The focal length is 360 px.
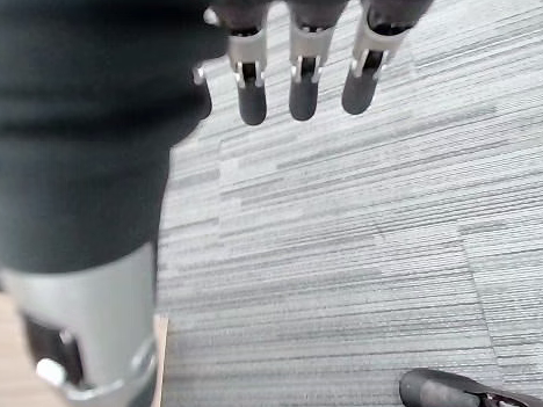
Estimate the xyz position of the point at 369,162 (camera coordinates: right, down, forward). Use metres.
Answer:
(0.177, -0.073, 0.694)

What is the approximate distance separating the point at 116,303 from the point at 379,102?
0.74 m

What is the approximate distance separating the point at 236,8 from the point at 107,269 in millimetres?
79

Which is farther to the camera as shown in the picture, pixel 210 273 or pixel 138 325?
pixel 210 273

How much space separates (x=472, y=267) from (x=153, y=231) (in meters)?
0.60

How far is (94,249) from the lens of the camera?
6.3 centimetres

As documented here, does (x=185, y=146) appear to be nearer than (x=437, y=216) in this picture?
No

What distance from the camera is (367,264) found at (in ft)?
2.04

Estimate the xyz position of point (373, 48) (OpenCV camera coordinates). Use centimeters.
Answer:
(3.6, -5.5, 13.7)

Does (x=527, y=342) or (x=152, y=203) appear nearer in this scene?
(x=152, y=203)

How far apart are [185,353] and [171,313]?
0.270 feet

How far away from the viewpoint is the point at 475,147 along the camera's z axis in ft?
2.12

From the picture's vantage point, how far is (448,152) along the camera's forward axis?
0.66 m

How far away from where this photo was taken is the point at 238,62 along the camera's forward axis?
149 mm

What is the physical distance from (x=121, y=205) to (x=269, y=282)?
616 mm

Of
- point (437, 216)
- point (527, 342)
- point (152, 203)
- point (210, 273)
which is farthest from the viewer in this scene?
point (210, 273)

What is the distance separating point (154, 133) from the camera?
60 mm

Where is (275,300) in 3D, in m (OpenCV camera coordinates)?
(0.006, 0.172, 0.645)

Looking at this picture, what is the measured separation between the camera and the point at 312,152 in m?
0.75

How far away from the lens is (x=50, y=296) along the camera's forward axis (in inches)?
2.55

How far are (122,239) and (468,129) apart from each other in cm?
70.7

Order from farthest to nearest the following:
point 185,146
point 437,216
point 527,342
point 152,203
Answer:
point 185,146
point 437,216
point 527,342
point 152,203

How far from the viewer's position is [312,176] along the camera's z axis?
2.370 ft
